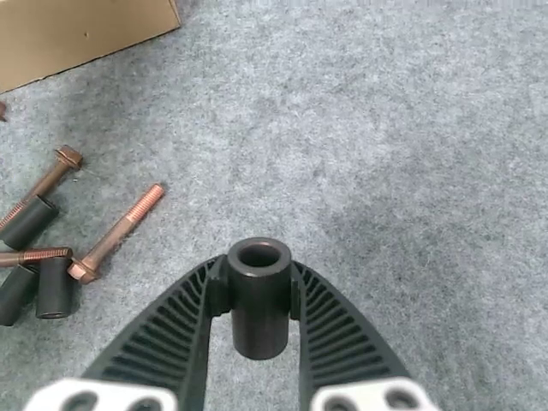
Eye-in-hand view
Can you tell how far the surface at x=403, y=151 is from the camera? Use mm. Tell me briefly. From where the picture was taken, the surface at x=403, y=151 is about 251 millimetres away.
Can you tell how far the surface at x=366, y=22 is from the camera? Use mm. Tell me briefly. The surface at x=366, y=22 appears at a camera distance of 293 millimetres.
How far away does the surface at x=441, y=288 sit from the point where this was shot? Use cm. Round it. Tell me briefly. The range from the camera to the surface at x=441, y=288 is 22 centimetres.
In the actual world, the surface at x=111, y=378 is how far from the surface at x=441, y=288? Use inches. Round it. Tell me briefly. A string stretched from the surface at x=111, y=378 to the surface at x=441, y=288 would measure 7 inches.
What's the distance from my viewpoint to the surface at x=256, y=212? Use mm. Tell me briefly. The z-distance from the camera to the surface at x=256, y=212 is 246 millimetres.
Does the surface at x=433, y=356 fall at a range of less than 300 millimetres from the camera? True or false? true
